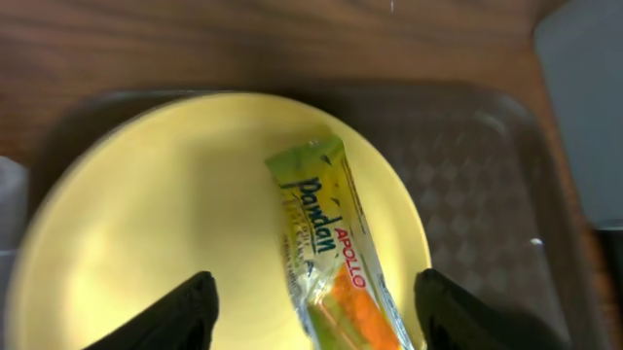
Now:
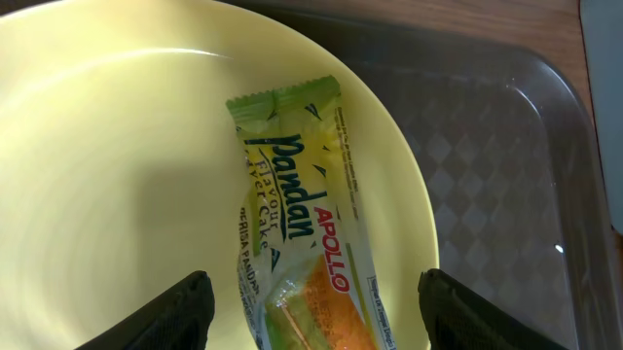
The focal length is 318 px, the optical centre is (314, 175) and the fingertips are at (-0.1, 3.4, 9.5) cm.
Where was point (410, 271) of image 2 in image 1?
[409, 268]
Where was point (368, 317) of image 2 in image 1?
[381, 303]
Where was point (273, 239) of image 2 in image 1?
[307, 254]
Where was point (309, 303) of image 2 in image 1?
[337, 299]
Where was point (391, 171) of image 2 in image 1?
[387, 196]
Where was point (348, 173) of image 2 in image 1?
[355, 202]
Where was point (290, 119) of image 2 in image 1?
[310, 167]
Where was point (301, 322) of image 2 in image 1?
[334, 313]
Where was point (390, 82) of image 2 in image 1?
[383, 126]
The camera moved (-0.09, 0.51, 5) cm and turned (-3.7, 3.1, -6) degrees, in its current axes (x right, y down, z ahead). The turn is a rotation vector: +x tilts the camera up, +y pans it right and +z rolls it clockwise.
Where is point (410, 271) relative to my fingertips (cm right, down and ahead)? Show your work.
Same point in image 1: (409, 268)
Lens distortion: small
Without the rotation = (409, 268) rotated by (3.7, -3.1, 6) degrees = (380, 253)
Parallax in x = 380 − 410 = -30 px
Pixels from centre = 380 − 314 = 66 px
Depth = (focal length × move right − pixels from centre × move ahead) ÷ parallax = (318 × (-0.09) − 66 × 5) ÷ (-30) = (-28.62 − 330) ÷ (-30) = -358.62 ÷ (-30) = 12.0 cm
Right of the camera = (x − centre x) × depth ÷ focal length = (410 − 314) × 12.0 ÷ 318 = 3.6 cm
Down from the camera = (y − centre y) × depth ÷ focal length = (271 − 175) × 12.0 ÷ 318 = 3.6 cm
From the fingertips = (right, down, depth) − fingertips = (3.6, 3.6, 12.0) − (-0.1, 3.4, 9.5) = (3.7, 0.2, 2.5) cm
Between the fingers? no
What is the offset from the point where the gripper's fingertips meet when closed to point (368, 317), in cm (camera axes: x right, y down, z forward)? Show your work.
Same point in image 1: (381, 303)
Lens distortion: small
Without the rotation = (381, 303) rotated by (3.7, -3.1, 6) degrees = (350, 284)
Parallax in y = 284 − 317 = -33 px
Pixels from centre = 284 − 175 = 109 px
Depth = (focal length × move down − pixels from centre × move ahead) ÷ parallax = (318 × 0.51 − 109 × 5) ÷ (-33) = (162.18 − 545) ÷ (-33) = -382.82 ÷ (-33) = 11.6 cm
Right of the camera = (x − centre x) × depth ÷ focal length = (368 − 314) × 11.6 ÷ 318 = 2.0 cm
Down from the camera = (y − centre y) × depth ÷ focal length = (317 − 175) × 11.6 ÷ 318 = 5.2 cm
From the fingertips = (right, down, depth) − fingertips = (2.0, 5.2, 11.6) − (-0.1, 3.4, 9.5) = (2.1, 1.8, 2.1) cm
Between the fingers? no
